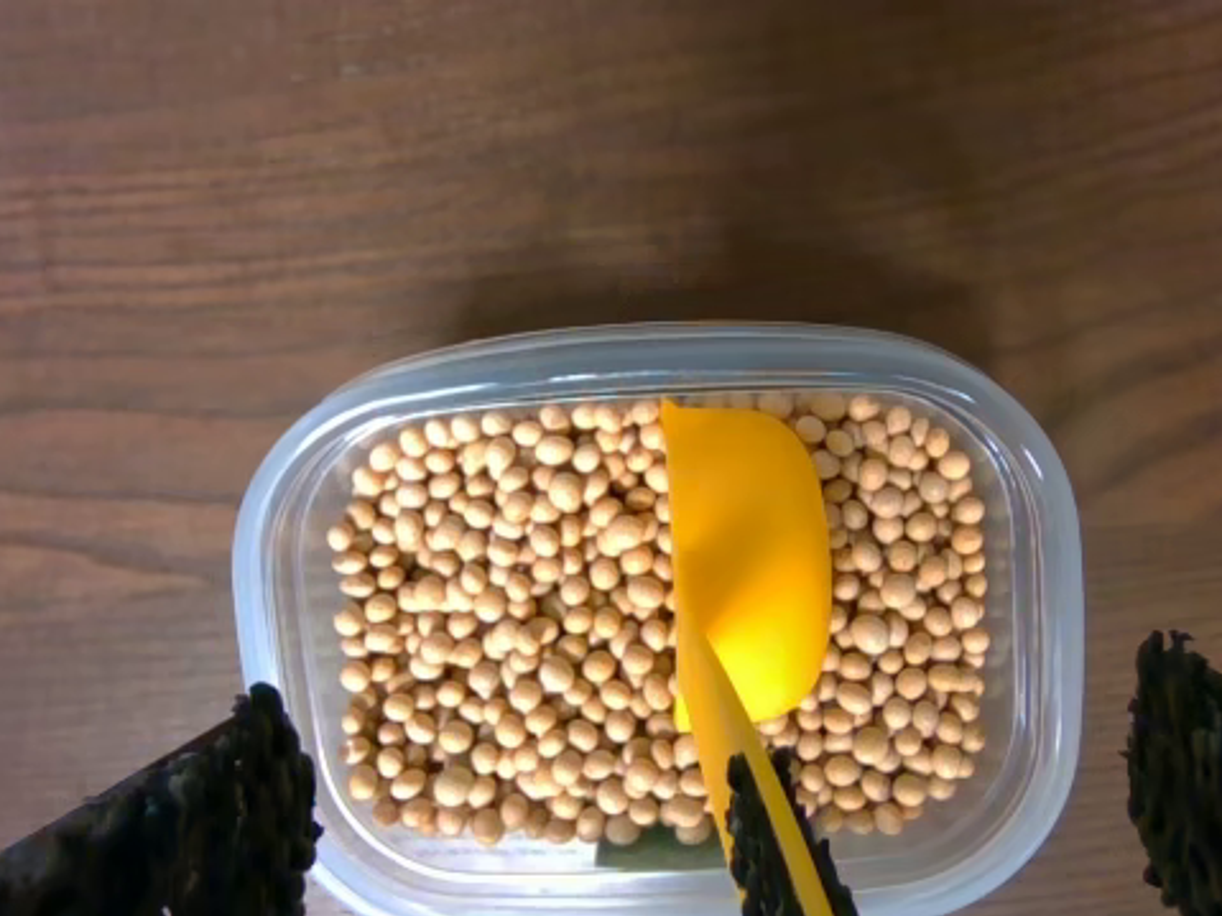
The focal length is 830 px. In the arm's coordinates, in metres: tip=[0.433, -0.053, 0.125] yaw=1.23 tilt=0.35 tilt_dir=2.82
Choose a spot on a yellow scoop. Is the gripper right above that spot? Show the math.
Yellow scoop: pixel (746, 498)
Where the gripper would land: (694, 639)
Error right in the image ~ 0.009 m
Error up in the image ~ 0.023 m
Image right, in the arm's axes = (cos(yaw), sin(yaw)) = (cos(1.23), sin(1.23)) = (0.334, 0.942)
Image up, in the arm's axes = (-sin(yaw), cos(yaw)) = (-0.942, 0.334)
Move = error right * image right + error up * image up = 0.009 * (0.334, 0.942) + 0.023 * (-0.942, 0.334) = (-0.019, 0.016) m
New position = tip + move = (0.433, -0.053) + (-0.019, 0.016) = (0.414, -0.037) m
Length of the move = sqrt((-0.019)**2 + 0.016**2) = 0.025 m
Lined up (within 0.02 m)? 0.025 >= 0.02, so no
